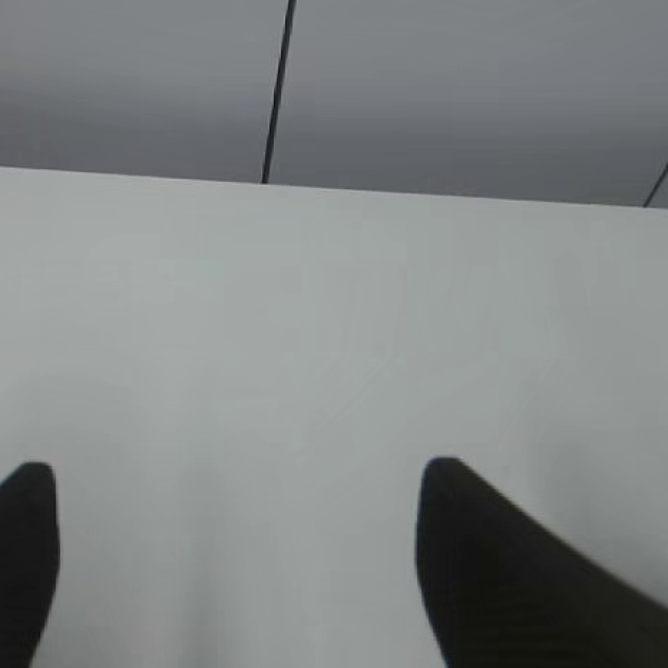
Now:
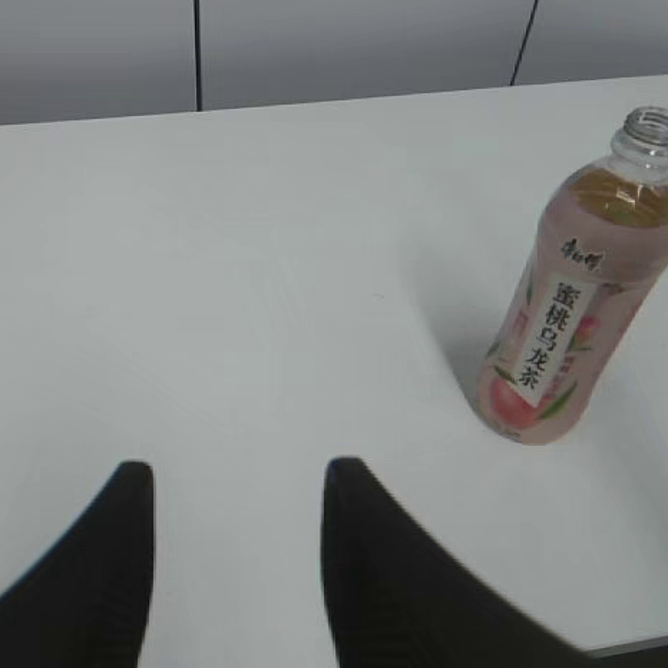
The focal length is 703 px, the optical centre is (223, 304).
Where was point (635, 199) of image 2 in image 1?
out of view
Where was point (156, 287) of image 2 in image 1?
[180, 433]
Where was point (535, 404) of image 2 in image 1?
out of view
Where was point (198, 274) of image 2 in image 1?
[240, 420]
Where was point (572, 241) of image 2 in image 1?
out of view
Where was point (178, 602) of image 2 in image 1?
out of view
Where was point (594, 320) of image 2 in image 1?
out of view
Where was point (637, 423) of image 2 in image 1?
out of view
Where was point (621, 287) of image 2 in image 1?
out of view
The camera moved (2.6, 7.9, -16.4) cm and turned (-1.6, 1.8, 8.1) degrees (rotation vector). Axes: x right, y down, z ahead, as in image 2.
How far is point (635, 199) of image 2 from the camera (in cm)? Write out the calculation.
Same point in image 1: out of view, so can't triangulate
Estimated depth ≈ 33.5 cm
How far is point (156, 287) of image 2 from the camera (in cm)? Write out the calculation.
Same point in image 1: (180, 433)
Lens distortion: small
Corrected for the turn = (180, 433) rotated by (1.6, -1.8, -8.1) degrees = (175, 419)
Parallax in y = 419 − 287 = 132 px
Pixels from centre = 419 − 304 = 115 px
Depth = (focal length × move down − pixels from centre × move ahead) / parallax = (703 × 7.9 − 115 × (-16.4)) / 132 = (5553.7 − (-1886)) / 132 = 7439.7 / 132 = 56.4 cm
